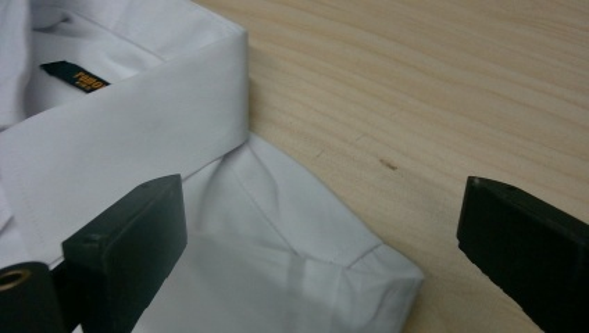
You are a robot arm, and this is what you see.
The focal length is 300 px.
[INFO] 3D dist the spot at pixel (100, 293) to the collar at (139, 118): 68 mm.
[INFO] camera depth of the collar at (139, 118): 107 mm.
[INFO] Euclidean distance the spot at pixel (527, 293) to the spot at pixel (443, 207): 58 mm.
[INFO] the spot at pixel (266, 146) → the spot at pixel (147, 151) length: 48 mm.
[INFO] distance from the spot at pixel (431, 142) to the spot at pixel (418, 307): 70 mm.
[INFO] the spot at pixel (147, 151) depth: 110 mm.
[INFO] viewer distance to the spot at pixel (431, 142): 137 mm.
[INFO] camera distance the spot at pixel (266, 146) minus the spot at pixel (418, 307): 25 mm.
